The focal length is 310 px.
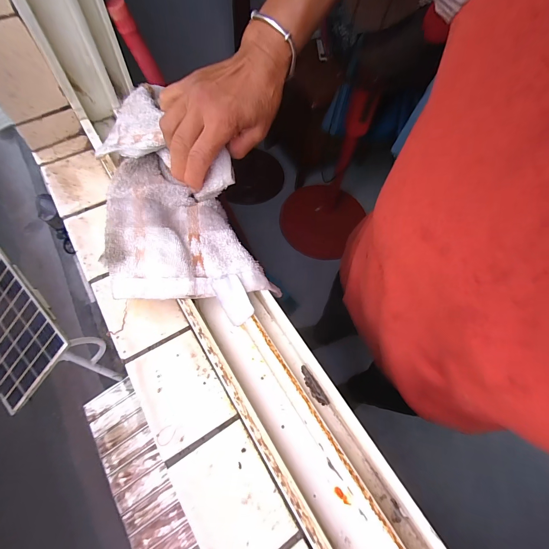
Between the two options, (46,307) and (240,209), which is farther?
(46,307)

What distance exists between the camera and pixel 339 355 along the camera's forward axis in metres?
1.09

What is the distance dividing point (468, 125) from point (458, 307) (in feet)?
0.38

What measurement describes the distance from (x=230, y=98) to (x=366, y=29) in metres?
0.57

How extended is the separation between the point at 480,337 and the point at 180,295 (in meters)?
0.24

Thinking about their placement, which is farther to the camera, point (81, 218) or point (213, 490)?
point (81, 218)

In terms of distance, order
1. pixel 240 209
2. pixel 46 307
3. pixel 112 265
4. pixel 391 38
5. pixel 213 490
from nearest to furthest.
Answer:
pixel 213 490 → pixel 112 265 → pixel 391 38 → pixel 240 209 → pixel 46 307

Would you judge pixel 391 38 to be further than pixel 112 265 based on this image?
Yes

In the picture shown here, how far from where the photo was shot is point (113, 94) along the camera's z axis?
399 millimetres

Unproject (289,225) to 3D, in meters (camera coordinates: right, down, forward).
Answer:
(0.074, -0.235, 1.463)

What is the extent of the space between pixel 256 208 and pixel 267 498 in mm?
1366

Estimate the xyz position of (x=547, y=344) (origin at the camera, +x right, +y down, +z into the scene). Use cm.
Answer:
(15.7, 4.0, 17.6)

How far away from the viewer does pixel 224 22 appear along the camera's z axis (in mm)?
1059

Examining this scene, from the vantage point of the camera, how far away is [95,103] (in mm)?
413

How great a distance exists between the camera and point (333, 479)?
25.2cm

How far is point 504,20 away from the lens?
5.98 inches

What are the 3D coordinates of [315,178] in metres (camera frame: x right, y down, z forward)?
(0.207, -0.486, 1.549)

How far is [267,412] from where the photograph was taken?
275 mm

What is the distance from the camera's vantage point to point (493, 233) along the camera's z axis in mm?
175

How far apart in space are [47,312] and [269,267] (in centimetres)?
170.1

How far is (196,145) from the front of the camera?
11.28 inches

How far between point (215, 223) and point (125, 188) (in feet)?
0.34

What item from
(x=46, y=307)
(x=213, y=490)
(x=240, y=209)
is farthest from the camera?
(x=46, y=307)
